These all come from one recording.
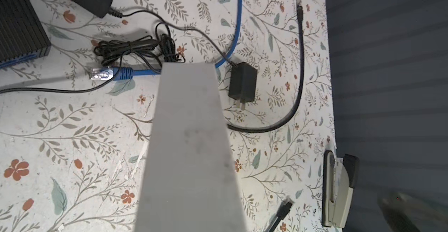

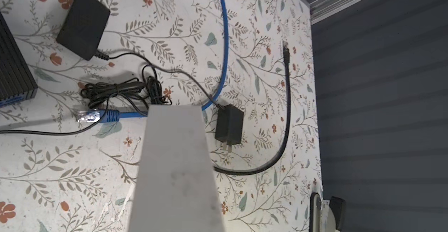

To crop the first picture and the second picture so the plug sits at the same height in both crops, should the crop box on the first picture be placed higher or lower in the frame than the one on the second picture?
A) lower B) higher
B) higher
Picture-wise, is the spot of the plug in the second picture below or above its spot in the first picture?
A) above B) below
B) below
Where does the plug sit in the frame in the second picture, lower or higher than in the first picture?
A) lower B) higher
A) lower
